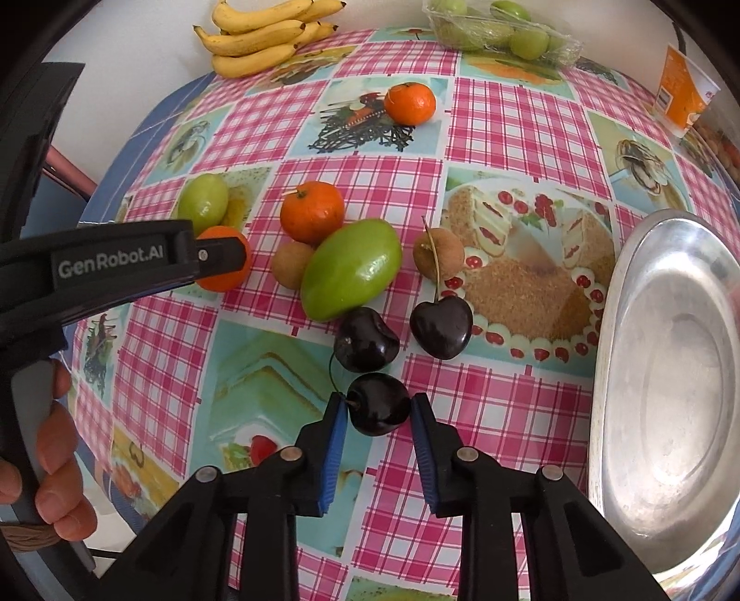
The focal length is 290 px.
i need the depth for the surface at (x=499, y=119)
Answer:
around 15.8 centimetres
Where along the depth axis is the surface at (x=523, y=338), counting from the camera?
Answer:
around 12.6 centimetres
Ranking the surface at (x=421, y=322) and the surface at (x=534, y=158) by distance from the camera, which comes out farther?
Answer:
the surface at (x=534, y=158)
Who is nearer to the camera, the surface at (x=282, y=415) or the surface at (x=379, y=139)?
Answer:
the surface at (x=282, y=415)
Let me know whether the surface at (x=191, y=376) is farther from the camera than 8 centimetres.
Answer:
yes
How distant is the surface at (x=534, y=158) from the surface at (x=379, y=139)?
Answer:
around 10.9 centimetres
